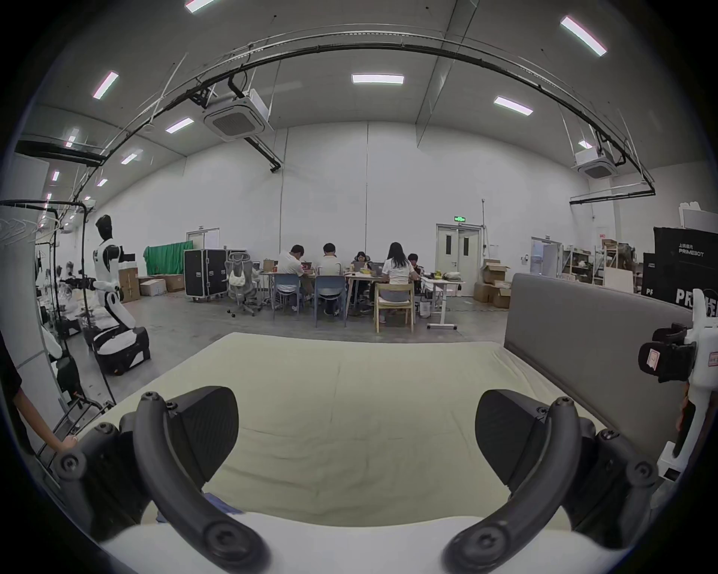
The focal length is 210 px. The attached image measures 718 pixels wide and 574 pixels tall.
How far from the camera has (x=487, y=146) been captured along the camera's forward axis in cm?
532.6

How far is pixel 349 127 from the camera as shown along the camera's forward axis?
5.511m

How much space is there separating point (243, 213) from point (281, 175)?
1.766m

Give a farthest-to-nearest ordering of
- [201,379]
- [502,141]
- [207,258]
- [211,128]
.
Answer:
[502,141] → [207,258] → [211,128] → [201,379]

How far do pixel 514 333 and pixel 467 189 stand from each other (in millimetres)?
6090

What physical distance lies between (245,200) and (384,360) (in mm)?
7015

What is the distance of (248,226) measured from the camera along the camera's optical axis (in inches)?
240.19

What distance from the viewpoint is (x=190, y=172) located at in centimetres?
581.1

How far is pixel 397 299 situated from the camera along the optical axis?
10.160ft

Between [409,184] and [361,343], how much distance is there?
5729 millimetres

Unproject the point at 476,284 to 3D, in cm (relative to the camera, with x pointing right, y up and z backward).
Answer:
(354.6, 10.1, -581.1)

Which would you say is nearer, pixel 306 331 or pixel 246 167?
pixel 306 331

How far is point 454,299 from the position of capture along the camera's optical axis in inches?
227.99

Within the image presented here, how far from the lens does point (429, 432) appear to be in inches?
23.14

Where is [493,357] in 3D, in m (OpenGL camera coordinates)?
(0.820, -0.425, -1.091)

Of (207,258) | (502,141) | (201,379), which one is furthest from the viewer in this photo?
(502,141)

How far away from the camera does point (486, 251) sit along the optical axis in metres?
5.892

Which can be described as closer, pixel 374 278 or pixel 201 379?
pixel 201 379

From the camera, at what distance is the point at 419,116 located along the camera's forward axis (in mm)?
4829

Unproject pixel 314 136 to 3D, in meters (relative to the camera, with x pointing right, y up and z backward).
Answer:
(-1.430, 4.836, -5.591)

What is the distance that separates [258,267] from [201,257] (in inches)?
63.27

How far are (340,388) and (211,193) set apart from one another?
27.107 ft

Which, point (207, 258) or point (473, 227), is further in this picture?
point (473, 227)
